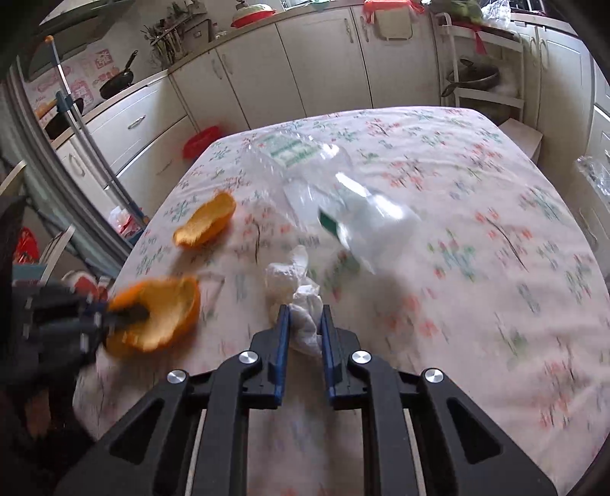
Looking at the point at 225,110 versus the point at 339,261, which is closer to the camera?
the point at 339,261

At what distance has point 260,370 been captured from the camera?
0.073m

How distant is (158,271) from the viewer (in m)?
0.203

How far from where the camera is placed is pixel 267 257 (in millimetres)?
176

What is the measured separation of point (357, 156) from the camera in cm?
23.3

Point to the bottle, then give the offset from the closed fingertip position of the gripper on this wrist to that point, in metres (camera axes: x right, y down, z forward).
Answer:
(343, 206), offset (0.019, -0.063, -0.005)

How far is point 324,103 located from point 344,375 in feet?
4.249

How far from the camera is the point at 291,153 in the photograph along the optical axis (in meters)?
0.153

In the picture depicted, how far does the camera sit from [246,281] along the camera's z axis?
16.6 cm

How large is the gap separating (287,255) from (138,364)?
15.4 cm

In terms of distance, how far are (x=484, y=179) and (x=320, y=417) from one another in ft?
0.756

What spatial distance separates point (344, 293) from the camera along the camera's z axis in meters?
0.140

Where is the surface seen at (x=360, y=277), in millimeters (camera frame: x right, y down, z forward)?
(34, 13, 144)

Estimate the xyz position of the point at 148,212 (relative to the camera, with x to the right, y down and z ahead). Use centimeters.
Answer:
(-84.2, -23.1, 103.4)

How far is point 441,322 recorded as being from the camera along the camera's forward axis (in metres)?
0.109

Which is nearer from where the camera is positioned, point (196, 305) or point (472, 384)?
point (472, 384)

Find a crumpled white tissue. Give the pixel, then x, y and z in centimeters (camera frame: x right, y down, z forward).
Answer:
[290, 279], at (-0.8, 1.3, 12.7)

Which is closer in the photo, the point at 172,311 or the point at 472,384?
the point at 472,384

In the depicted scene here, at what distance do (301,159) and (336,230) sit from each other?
54 millimetres

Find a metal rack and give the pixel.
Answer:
[488, 96]
